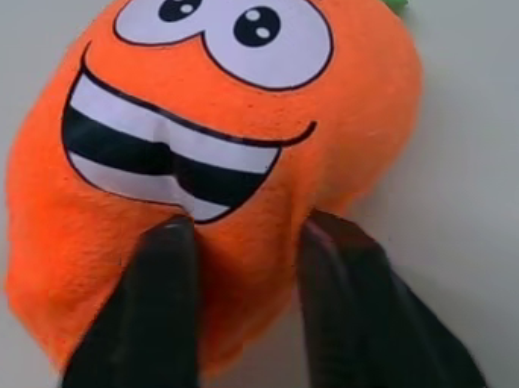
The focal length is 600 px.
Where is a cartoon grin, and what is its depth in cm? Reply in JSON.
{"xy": [131, 149], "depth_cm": 9.9}
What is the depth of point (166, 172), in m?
0.098
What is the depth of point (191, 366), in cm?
6.7
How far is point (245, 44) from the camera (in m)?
0.100
